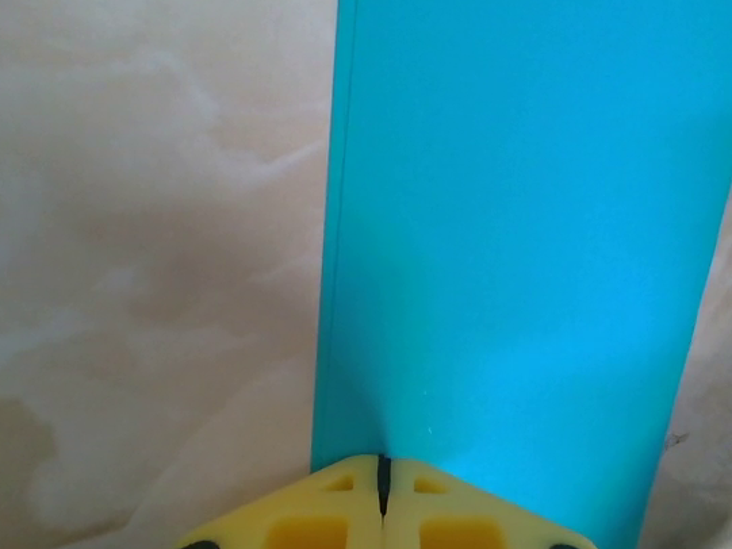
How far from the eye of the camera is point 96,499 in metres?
0.071

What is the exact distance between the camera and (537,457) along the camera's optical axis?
11.4 cm

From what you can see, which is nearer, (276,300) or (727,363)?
(276,300)

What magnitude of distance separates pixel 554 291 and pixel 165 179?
0.239 ft

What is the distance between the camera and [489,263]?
92 millimetres

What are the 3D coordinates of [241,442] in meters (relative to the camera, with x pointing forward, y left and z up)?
(0.079, 0.019, -0.025)

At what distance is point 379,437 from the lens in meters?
0.091

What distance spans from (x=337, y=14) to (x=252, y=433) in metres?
0.060

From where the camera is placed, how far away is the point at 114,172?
0.062 m

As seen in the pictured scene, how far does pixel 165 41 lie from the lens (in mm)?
62

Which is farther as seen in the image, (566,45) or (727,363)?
(727,363)

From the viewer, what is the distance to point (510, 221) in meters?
0.093

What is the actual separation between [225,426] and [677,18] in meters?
0.109

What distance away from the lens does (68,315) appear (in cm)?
6.4

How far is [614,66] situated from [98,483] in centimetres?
10.7

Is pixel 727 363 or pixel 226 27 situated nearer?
pixel 226 27

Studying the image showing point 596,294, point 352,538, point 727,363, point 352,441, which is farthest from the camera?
point 727,363

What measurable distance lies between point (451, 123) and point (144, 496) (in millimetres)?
71

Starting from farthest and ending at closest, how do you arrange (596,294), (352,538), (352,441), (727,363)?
1. (727,363)
2. (596,294)
3. (352,441)
4. (352,538)

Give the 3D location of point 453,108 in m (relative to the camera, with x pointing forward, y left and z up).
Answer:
(0.082, -0.013, 0.025)

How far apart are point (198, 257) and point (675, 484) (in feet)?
0.503

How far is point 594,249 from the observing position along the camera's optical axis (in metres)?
0.105

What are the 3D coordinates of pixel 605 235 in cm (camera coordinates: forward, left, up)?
(10.6, -4.8, 0.8)
